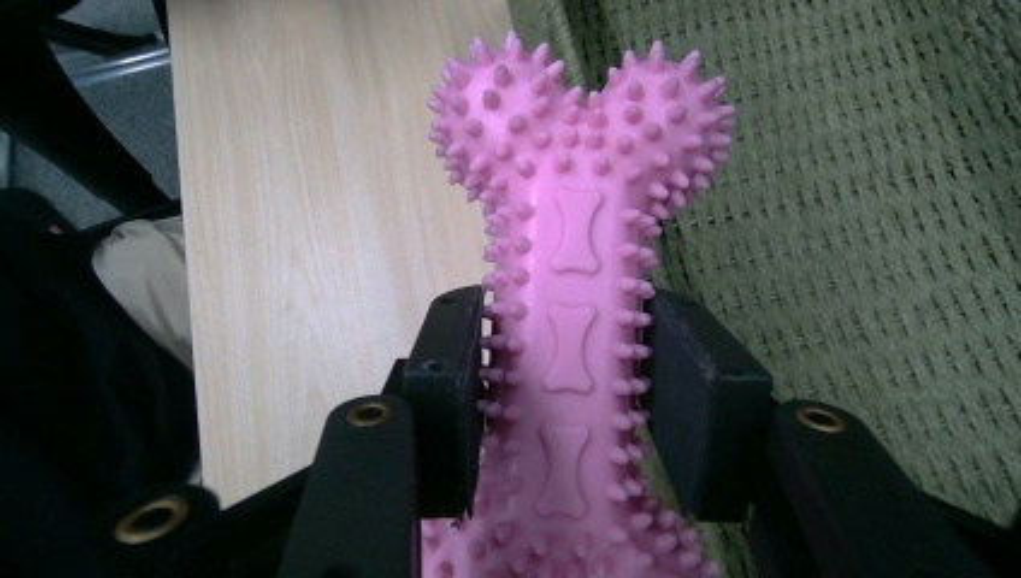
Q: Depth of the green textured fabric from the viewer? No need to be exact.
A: 29cm
